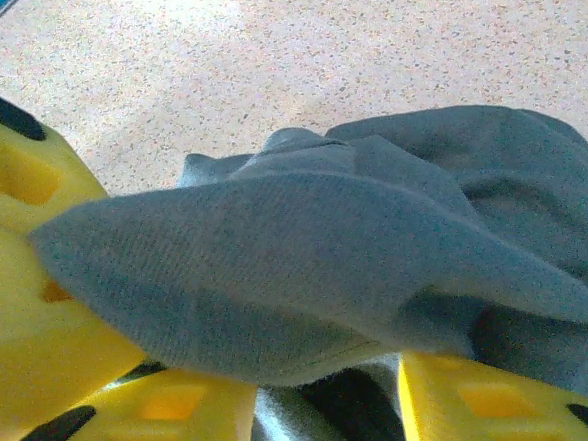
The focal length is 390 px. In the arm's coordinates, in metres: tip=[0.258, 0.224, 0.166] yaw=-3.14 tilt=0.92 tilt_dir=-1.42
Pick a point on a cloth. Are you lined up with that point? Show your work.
Cloth: pixel (460, 230)
Going straight down, the gripper lands at: (326, 365)
Offset right in the picture ≈ 0.031 m
Offset up in the picture ≈ 0.020 m
Picture right, in the arm's axes = (cos(yaw), sin(yaw)) = (cos(-3.14), sin(-3.14)) = (-1.000, -0.002)
Picture up, in the arm's axes = (-sin(yaw), cos(yaw)) = (0.002, -1.000)
Move = offset right × picture right + offset up × picture up = 0.031 × (-1.000, -0.002) + 0.020 × (0.002, -1.000) = (-0.031, -0.020) m
Goal = tip + move = (0.258, 0.224) + (-0.031, -0.020) = (0.227, 0.204) m
Length of the move = √((-0.031)² + (-0.020)²) = 0.037 m
Lined up (within 0.02 m)? 0.037 ≥ 0.02, so no
